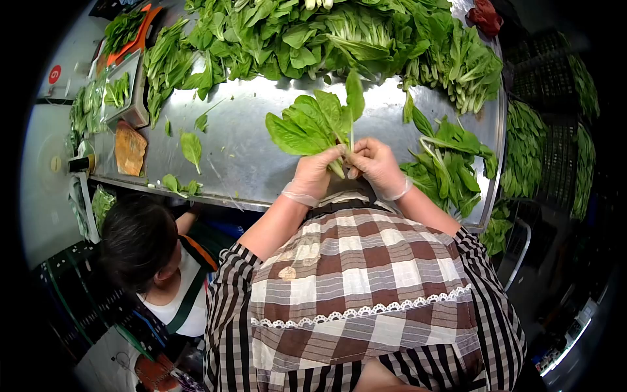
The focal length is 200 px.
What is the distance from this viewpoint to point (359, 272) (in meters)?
0.21

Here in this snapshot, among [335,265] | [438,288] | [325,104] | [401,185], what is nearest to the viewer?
[438,288]

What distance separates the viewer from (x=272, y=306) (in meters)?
0.18

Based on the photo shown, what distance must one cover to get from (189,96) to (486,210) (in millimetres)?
1021

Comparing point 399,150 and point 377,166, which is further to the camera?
point 399,150

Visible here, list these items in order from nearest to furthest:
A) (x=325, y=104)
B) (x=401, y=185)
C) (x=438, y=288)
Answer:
(x=438, y=288)
(x=325, y=104)
(x=401, y=185)

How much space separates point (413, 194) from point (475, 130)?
36.1 centimetres

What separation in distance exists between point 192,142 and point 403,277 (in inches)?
24.89

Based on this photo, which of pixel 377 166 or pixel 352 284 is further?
pixel 377 166

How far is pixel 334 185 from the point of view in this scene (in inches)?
21.93

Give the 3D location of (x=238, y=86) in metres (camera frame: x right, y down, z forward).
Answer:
(-0.251, -0.324, 0.475)

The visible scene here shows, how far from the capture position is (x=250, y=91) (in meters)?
0.47

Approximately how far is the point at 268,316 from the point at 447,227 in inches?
13.08

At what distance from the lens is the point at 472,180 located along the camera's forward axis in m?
0.45

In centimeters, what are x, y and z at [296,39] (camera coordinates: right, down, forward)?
(-5.7, -32.3, 30.8)

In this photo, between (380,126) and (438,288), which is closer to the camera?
(438,288)

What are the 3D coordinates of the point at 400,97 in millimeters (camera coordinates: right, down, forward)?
(198, -264, 452)

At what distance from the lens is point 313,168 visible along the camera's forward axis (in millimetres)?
356

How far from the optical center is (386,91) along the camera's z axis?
45.8 cm

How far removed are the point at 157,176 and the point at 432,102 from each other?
36.84 inches

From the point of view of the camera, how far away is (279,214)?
34.4 centimetres

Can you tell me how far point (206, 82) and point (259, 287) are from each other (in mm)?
558

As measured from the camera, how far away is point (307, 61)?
350 mm
